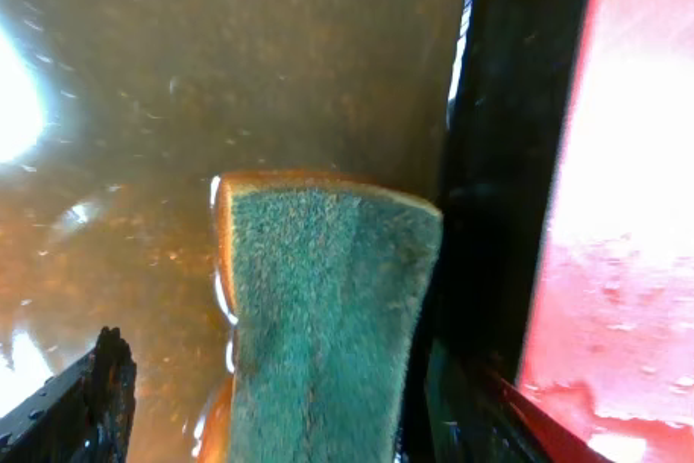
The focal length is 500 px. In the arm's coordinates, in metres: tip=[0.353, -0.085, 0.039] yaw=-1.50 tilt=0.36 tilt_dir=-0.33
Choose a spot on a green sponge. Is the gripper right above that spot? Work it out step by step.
Green sponge: pixel (328, 240)
Where the gripper would land: (264, 324)
Offset right in the image ≈ 0.014 m
Offset up in the image ≈ 0.019 m
Image right, in the arm's axes = (cos(yaw), sin(yaw)) = (cos(-1.50), sin(-1.50)) = (0.071, -0.997)
Image up, in the arm's axes = (-sin(yaw), cos(yaw)) = (0.997, 0.071)
Move = offset right × image right + offset up × image up = 0.014 × (0.071, -0.997) + 0.019 × (0.997, 0.071) = (0.020, -0.013) m
Goal = tip + move = (0.353, -0.085) + (0.020, -0.013) = (0.373, -0.098) m
Distance to move = √(0.020² + (-0.013)²) = 0.024 m
Lined up (within 0.02 m)? 0.024 ≥ 0.02, so no
